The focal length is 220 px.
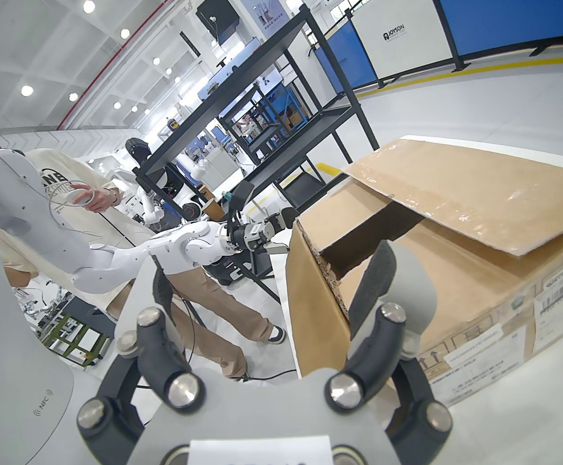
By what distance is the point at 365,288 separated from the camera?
3.69 inches

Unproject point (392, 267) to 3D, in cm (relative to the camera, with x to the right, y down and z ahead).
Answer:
(4.2, 1.4, 8.1)

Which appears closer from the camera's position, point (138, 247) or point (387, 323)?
point (387, 323)

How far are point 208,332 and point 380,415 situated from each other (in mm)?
893

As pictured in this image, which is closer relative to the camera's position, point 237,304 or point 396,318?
point 396,318

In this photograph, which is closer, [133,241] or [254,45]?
[133,241]

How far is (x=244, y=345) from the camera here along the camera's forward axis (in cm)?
132.3

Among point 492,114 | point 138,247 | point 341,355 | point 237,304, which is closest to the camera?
point 341,355

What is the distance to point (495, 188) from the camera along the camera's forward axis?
20.0 cm

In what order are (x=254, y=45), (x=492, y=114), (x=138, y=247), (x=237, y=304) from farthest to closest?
1. (x=254, y=45)
2. (x=492, y=114)
3. (x=237, y=304)
4. (x=138, y=247)

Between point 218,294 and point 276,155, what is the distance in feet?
2.292

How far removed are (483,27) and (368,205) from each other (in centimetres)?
287.4

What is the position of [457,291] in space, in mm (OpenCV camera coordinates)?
(141, 48, 169)

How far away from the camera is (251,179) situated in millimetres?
1022

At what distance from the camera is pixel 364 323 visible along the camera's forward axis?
0.078 m

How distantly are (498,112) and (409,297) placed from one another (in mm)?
2140

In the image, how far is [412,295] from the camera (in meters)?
0.077

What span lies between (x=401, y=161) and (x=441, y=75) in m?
3.068

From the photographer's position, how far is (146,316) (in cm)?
7.8

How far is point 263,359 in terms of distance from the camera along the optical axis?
1182 mm

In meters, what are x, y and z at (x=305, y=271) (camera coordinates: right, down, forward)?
(0.033, 0.059, 0.310)

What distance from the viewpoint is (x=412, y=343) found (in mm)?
76

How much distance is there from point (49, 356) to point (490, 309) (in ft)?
1.905
